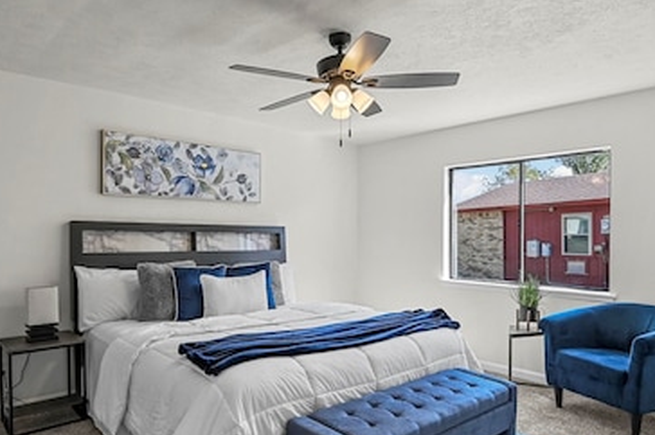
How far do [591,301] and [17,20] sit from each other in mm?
4687

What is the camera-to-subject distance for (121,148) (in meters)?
4.02

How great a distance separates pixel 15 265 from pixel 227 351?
6.78ft

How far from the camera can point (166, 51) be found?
123 inches

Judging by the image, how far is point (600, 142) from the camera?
4.27 m

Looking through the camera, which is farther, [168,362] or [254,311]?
[254,311]

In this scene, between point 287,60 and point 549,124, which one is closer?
point 287,60

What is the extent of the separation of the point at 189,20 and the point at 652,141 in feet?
11.7

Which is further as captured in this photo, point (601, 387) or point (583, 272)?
point (583, 272)

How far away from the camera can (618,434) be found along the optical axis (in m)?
3.31

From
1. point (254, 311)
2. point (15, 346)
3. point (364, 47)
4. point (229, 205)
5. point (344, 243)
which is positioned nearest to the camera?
point (364, 47)

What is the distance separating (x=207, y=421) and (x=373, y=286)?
3987mm

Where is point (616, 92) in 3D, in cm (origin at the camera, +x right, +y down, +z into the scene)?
(233, -101, 411)

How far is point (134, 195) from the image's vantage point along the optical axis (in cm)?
411

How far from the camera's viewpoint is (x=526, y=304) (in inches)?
172

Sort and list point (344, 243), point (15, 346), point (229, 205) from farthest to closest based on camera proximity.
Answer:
point (344, 243) → point (229, 205) → point (15, 346)

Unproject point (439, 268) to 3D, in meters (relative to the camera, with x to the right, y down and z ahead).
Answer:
(1.22, 0.57, 5.39)

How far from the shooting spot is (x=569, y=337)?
3842 mm

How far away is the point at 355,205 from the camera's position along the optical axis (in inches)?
243

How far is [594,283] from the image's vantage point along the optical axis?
14.5 ft

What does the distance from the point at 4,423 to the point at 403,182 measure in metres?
4.41

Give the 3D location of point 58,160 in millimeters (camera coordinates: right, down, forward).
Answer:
(-2112, -439, 3720)

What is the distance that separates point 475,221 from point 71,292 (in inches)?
157
